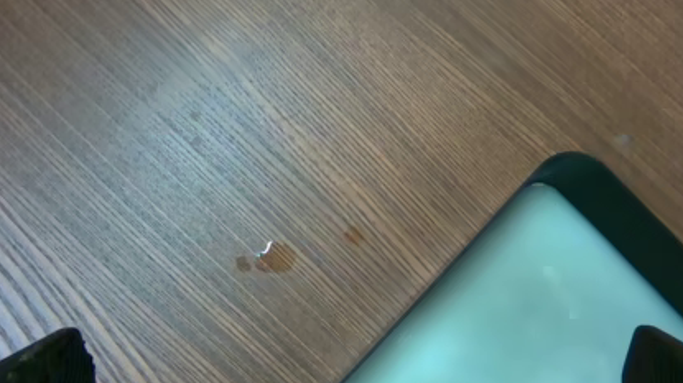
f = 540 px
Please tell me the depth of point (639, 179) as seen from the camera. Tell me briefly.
The depth is 30.9cm.
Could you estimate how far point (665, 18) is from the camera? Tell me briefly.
Point (665, 18) sits about 33.2cm away.
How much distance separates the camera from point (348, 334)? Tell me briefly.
I'd estimate 27.5cm.
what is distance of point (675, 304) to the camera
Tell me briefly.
Close to 28.8cm.
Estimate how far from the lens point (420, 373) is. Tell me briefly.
27.2cm.
